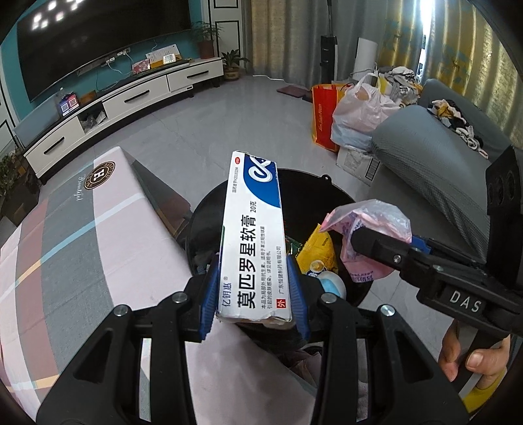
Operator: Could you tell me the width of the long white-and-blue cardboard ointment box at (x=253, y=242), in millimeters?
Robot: 40 mm
